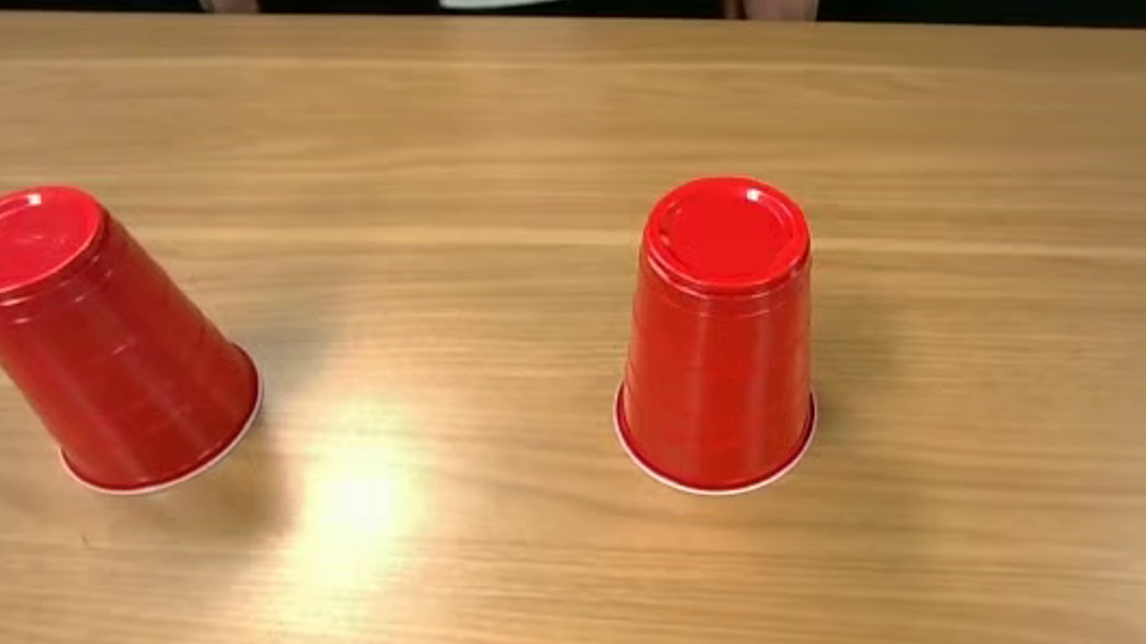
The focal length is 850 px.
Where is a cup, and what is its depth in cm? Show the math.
Location: (141, 391)
Edge pixels: (29, 400), (163, 271)
Size in the image = √((163 - 29)² + (400 - 271)²) = 186 px
Real size ≈ 7.6 cm
Distance from the camera = focal length · real size / size in the image = 850 · 7.6 / 186 = 34.7 cm
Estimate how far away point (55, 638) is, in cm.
34.4
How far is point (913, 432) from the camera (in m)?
0.395
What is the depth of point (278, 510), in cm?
37.8
